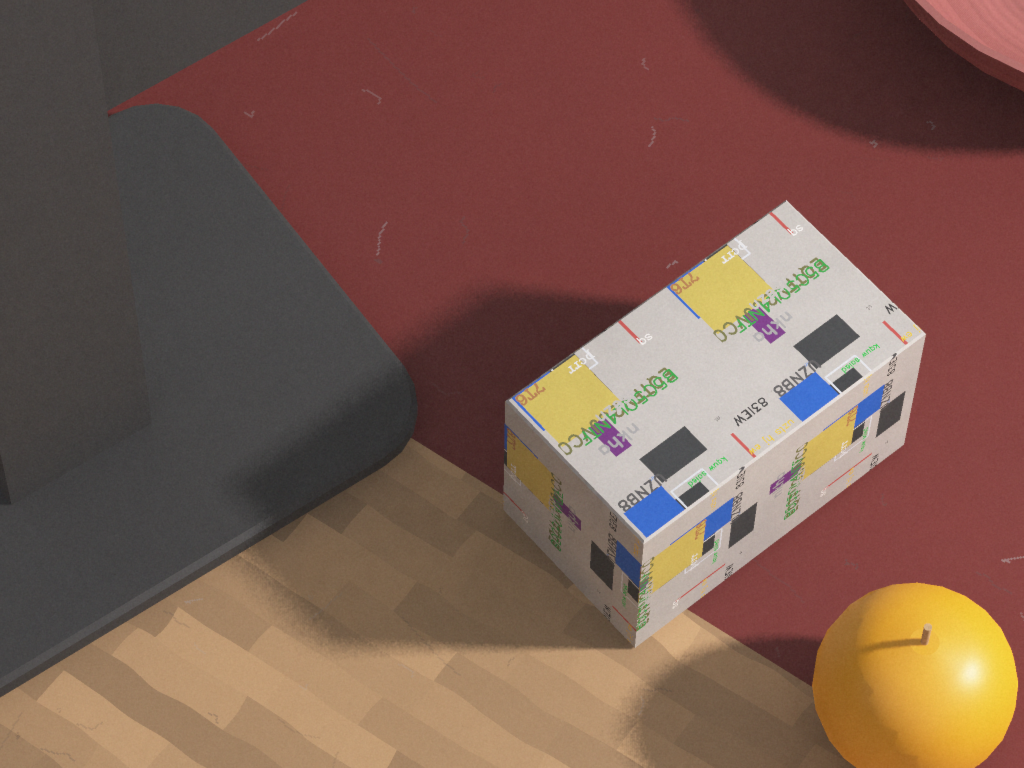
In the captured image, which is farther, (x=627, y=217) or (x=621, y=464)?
(x=627, y=217)

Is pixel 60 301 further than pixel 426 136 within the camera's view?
No

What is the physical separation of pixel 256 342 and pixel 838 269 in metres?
0.20

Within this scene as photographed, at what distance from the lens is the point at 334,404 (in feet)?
4.15

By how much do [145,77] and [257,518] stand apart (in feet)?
0.55

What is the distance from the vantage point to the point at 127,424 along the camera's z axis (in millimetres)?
1252

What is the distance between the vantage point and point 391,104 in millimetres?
1342

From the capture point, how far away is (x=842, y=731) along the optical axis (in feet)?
3.86

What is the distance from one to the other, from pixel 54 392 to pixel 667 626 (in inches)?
8.43

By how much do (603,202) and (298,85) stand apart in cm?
11.9

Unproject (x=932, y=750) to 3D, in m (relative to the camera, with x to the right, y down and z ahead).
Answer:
(0.130, 0.114, 1.166)

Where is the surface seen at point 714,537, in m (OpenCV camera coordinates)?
(0.065, 0.049, 1.208)

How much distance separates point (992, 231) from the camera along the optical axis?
131.6 cm

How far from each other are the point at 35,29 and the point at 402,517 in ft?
0.88

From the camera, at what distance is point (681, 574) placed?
1.21 metres

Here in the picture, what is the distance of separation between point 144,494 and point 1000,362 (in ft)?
0.97

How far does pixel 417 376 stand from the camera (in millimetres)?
1284

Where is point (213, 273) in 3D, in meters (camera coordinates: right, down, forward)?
(-0.102, -0.038, 1.292)

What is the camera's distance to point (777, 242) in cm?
122.6

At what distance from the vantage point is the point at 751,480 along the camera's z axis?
1.19 metres

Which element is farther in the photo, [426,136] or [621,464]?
[426,136]
